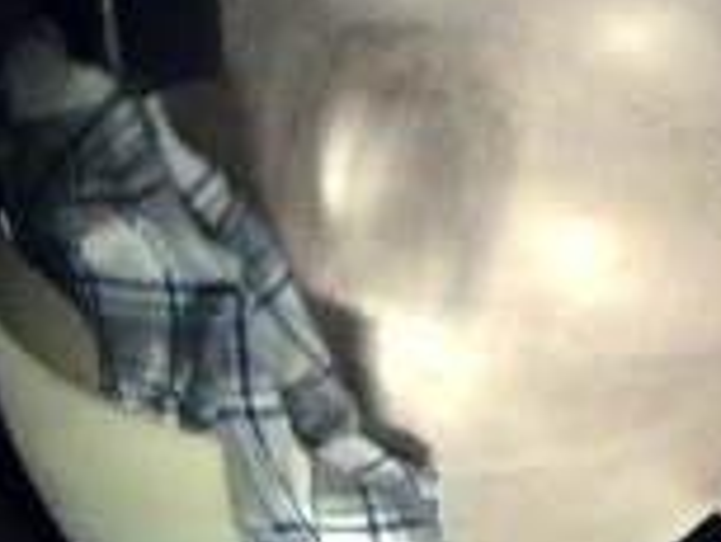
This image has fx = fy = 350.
**Question:** does the spot at pixel (412, 16) sit closer to the lens than the spot at pixel (633, 322) does
**Answer:** yes

**Question:** Say how far the spot at pixel (713, 195) is from the spot at pixel (633, 322). [cm]
**Answer:** 8.7 centimetres

**Question:** what is distance of the spot at pixel (289, 336) to the camera
[cm]
**Answer:** 12.9 centimetres

**Question:** From the camera's point of view, is the spot at pixel (369, 421) or the spot at pixel (464, 40) farther away?
**Answer:** the spot at pixel (369, 421)

**Question:** Which has the lower depth value, the spot at pixel (647, 450) or the spot at pixel (713, 195)?
**Answer:** the spot at pixel (713, 195)

